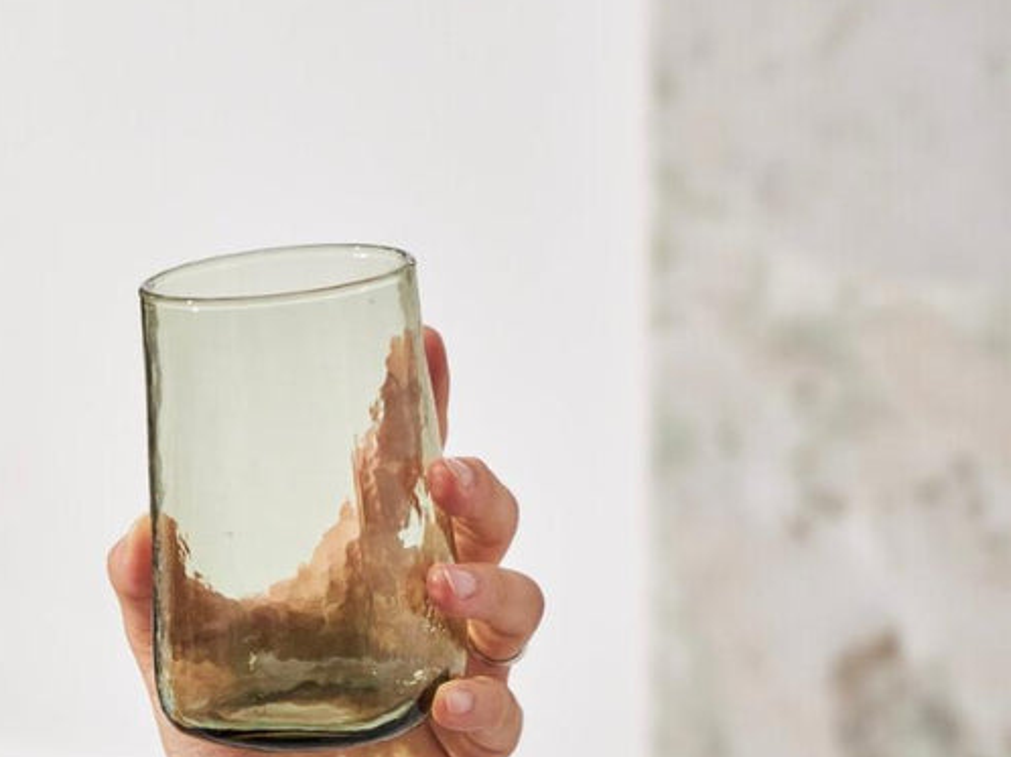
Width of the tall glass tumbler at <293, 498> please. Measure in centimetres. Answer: 6.8 centimetres.
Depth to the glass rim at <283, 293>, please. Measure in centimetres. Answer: 78.6 centimetres.
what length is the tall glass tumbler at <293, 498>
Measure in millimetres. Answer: 124 millimetres.
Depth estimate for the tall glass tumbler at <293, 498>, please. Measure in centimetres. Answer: 77.3 centimetres.
